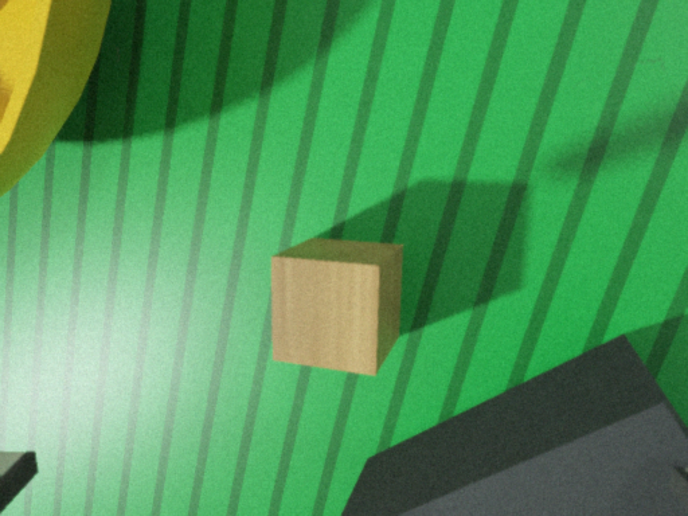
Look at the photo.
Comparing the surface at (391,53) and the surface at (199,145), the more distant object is the surface at (199,145).
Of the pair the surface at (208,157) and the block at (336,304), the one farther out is the surface at (208,157).
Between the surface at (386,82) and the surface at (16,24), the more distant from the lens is the surface at (16,24).
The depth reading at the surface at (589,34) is 0.12 m.
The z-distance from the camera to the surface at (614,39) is 0.11 m.
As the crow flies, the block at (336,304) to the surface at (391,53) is 0.06 m.
